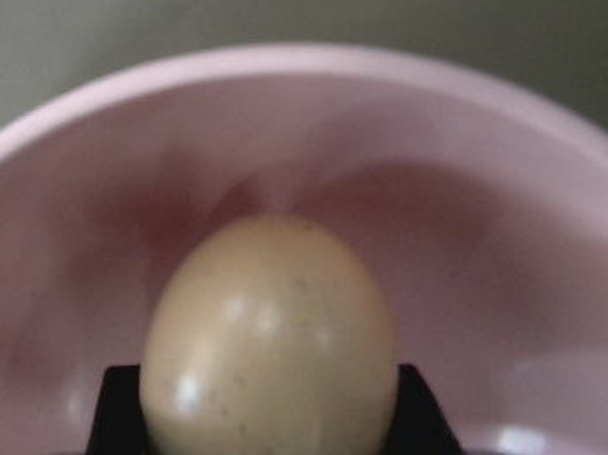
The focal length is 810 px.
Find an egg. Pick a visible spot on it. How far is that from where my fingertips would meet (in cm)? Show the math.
Where the fingertips would meet: at (259, 414), depth ≈ 16.0 cm
Egg: at (267, 364), depth ≈ 12.2 cm
Forward = object depth - fingertip depth = 12.2 - 16.0 = -3.8 cm
Right of the fingertips ≈ -0.2 cm
Down from the fingertips ≈ -2.1 cm
Straight-line distance = √(forward² + right² + down²) = √((-3.8)² + (-0.2)² + (-2.1)²) = 4.3 cm
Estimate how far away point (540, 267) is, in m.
0.136
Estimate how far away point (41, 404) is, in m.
0.158
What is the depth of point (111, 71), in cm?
15.5
